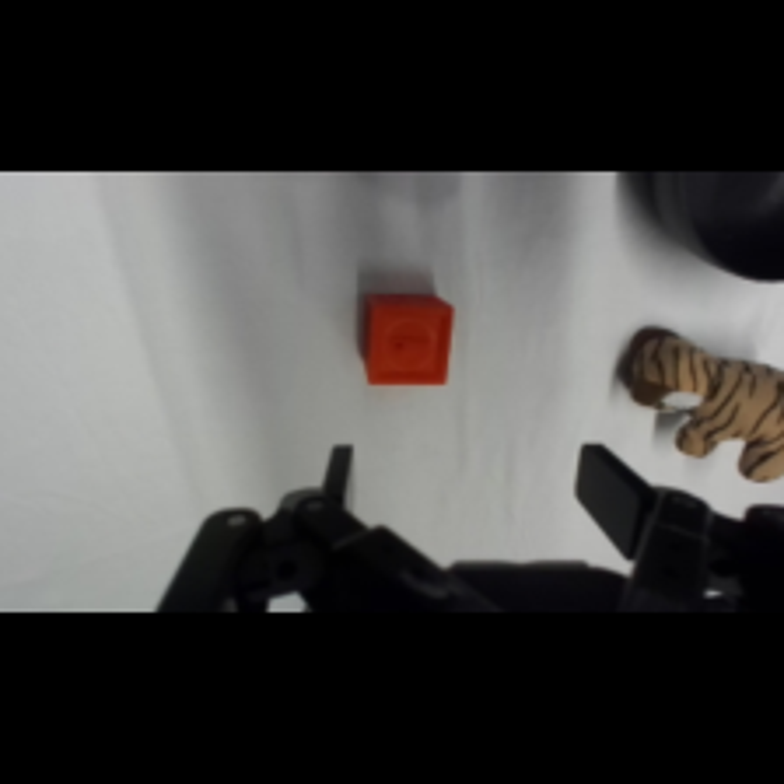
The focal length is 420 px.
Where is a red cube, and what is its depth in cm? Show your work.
Pixel: (407, 337)
Edges: (362, 339), (449, 339)
Size in the image = 449 − 362 = 87 px
True size ≈ 5.9 cm
Depth = focal length × true size ÷ size in the image = 420 × 5.9 ÷ 87 = 28.5 cm
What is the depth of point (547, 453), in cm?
38.5
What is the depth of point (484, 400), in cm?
36.1
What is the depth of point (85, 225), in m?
0.287
